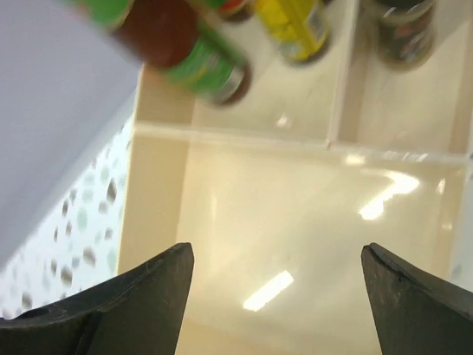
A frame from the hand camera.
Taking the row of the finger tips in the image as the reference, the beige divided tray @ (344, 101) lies above it.
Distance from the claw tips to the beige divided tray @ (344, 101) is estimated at 0.109 metres.
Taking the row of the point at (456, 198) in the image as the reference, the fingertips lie below it.
